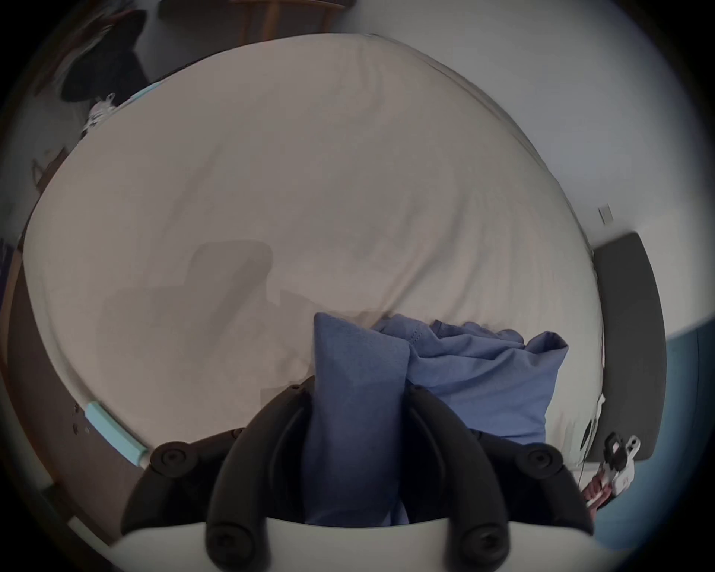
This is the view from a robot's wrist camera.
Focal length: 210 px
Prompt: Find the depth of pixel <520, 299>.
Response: about 23.9 cm

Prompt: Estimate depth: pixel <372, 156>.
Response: about 19.9 cm

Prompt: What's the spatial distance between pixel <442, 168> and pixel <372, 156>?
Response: about 11.1 cm

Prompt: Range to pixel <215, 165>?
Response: about 13.9 cm

